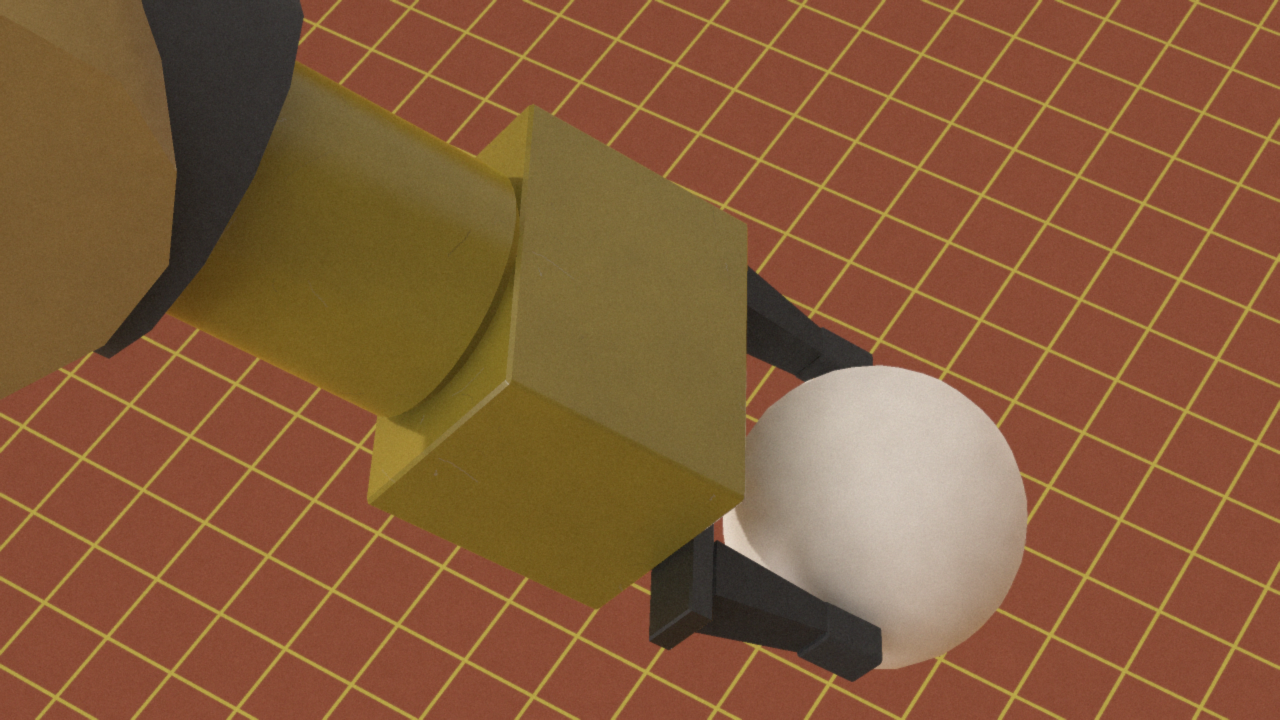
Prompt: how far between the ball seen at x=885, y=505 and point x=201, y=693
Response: 31.8 centimetres.

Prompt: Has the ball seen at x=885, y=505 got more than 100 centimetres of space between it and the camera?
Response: No.

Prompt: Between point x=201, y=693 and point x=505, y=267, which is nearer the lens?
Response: Point x=505, y=267.

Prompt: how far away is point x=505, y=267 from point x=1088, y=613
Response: 35.7 centimetres.

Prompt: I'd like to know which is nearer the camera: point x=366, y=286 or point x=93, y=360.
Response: Point x=366, y=286.

